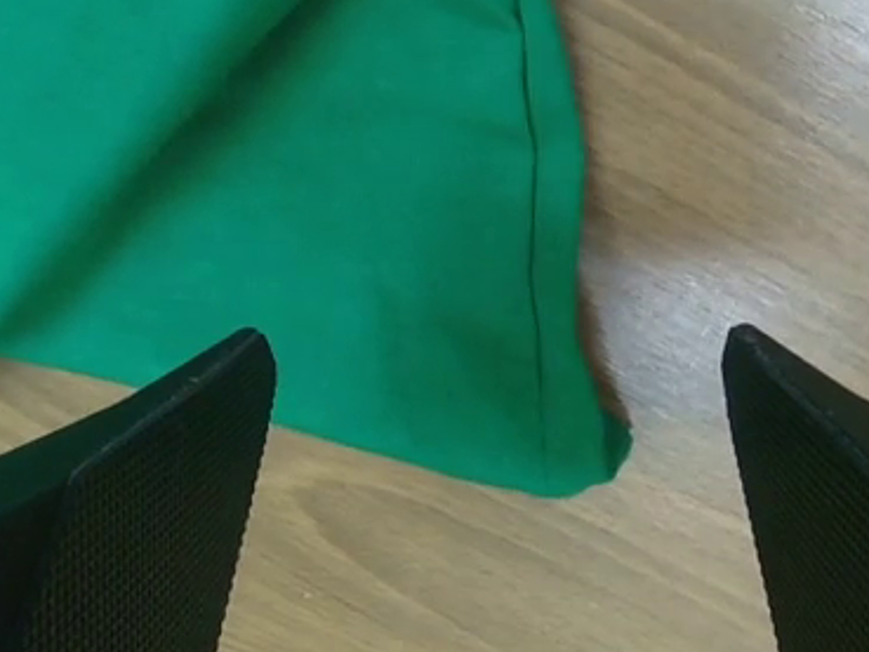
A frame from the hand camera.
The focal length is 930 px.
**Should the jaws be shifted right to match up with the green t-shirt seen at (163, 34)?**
no

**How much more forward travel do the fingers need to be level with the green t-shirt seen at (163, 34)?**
About 5.0 cm, forward only.

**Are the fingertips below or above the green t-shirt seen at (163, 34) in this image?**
The fingertips appear below the green t-shirt seen at (163, 34) in the image.

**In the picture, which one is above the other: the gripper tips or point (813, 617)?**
The gripper tips appear above point (813, 617) in the picture.

